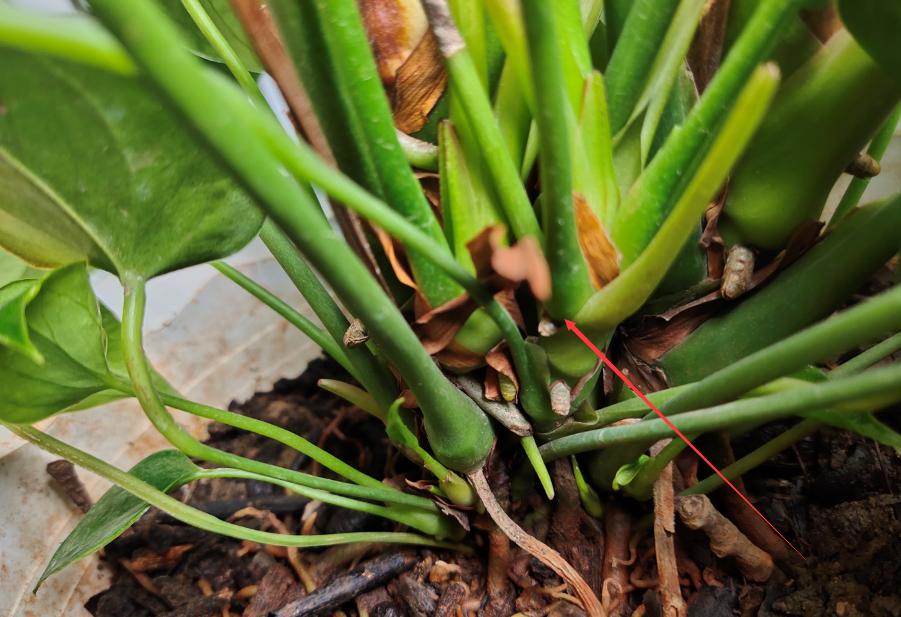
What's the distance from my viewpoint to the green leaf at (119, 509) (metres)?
about 0.261 m
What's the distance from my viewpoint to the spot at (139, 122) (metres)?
about 0.222 m
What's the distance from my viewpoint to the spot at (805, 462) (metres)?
about 0.323 m
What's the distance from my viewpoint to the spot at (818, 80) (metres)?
about 0.223 m
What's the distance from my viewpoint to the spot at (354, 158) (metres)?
about 0.210 m
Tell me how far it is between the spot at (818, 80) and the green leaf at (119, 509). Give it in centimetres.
about 30.8 cm
